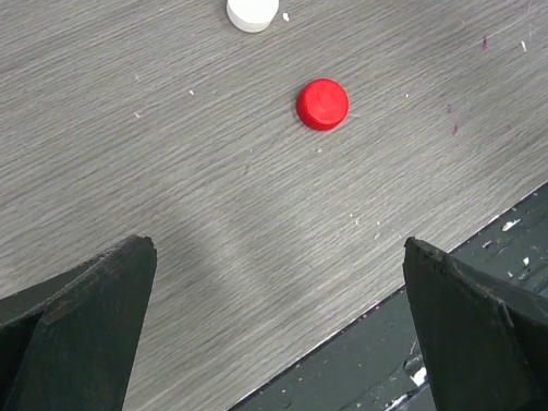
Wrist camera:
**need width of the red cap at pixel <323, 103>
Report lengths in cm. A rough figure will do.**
3

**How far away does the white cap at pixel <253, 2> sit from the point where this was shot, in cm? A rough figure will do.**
26

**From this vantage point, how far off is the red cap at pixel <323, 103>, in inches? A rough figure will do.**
10

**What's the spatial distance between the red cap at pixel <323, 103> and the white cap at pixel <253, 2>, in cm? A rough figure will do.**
7

